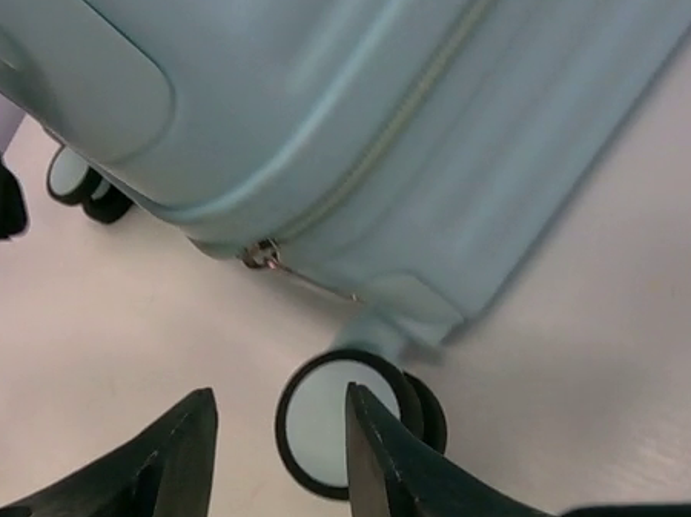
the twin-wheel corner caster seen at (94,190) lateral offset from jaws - left: 6 in
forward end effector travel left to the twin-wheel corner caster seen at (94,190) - 12 in
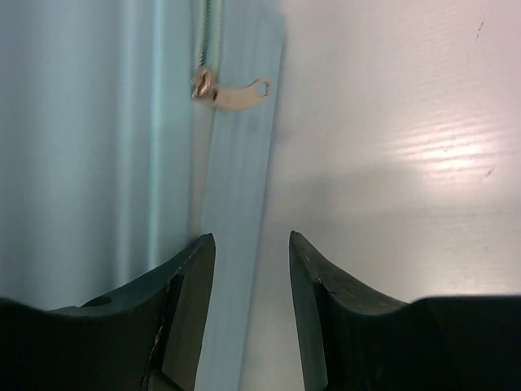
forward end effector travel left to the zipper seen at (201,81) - 2 in
